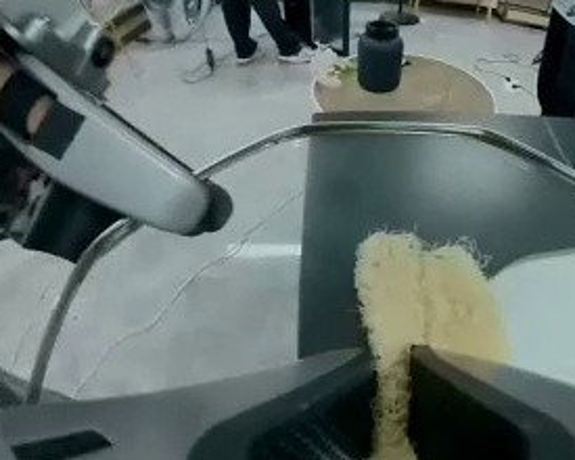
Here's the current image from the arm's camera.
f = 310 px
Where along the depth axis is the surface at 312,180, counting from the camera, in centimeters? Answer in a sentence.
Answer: The distance from the camera to the surface at 312,180 comes out to 24.9 cm.
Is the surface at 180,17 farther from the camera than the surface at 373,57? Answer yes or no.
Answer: Yes.
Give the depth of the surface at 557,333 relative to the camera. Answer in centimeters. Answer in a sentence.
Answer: The camera is separated from the surface at 557,333 by 14.3 cm.
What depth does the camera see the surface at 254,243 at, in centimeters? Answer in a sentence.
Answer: From the viewpoint of this photo, the surface at 254,243 is 119.3 cm away.
